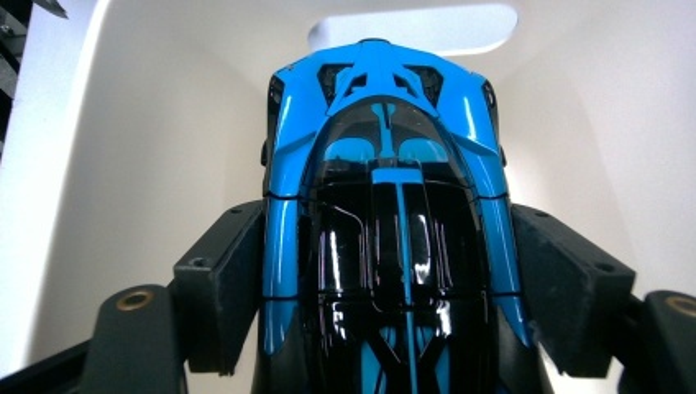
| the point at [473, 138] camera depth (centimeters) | 9.4 |
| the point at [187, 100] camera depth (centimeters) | 24.0 |
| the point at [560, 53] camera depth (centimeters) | 25.1 |
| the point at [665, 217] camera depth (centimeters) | 21.2 |
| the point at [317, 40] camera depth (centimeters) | 26.1 |
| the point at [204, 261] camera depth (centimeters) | 6.9 |
